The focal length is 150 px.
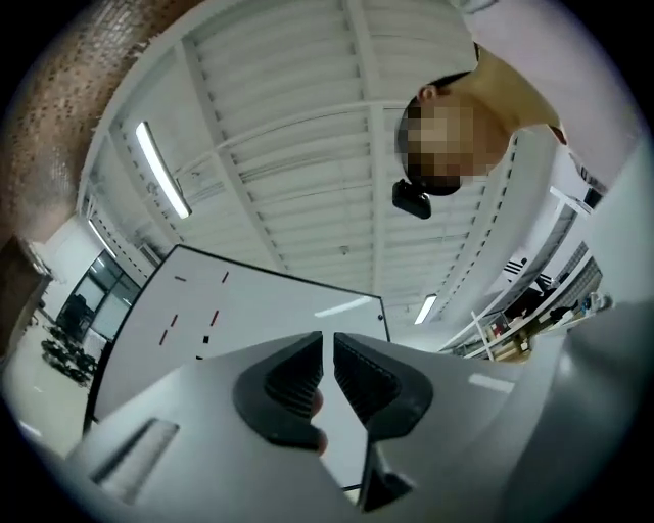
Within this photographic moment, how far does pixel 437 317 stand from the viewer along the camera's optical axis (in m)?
3.969

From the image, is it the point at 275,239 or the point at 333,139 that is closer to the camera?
the point at 333,139

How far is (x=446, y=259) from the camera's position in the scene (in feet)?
7.838

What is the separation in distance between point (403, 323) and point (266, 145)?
16.714ft

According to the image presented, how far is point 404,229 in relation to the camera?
2.004 metres

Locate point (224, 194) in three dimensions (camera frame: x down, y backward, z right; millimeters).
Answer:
(-839, -1670, -1308)

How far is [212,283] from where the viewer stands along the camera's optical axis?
59.9 cm

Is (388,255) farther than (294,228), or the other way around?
(388,255)

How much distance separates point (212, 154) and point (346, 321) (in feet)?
6.127

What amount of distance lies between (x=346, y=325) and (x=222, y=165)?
1799 mm

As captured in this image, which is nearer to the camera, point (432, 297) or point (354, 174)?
point (354, 174)

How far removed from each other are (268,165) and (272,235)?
94.8 cm

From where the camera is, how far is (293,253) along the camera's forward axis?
2.367 metres

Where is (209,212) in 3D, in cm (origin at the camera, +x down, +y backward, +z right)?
(-67.4, -184.1, -166.4)

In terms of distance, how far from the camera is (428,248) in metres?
2.229

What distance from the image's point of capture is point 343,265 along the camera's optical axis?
2516 mm

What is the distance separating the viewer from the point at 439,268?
2.536 meters

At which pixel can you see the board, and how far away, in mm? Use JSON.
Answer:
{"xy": [257, 307], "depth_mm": 615}
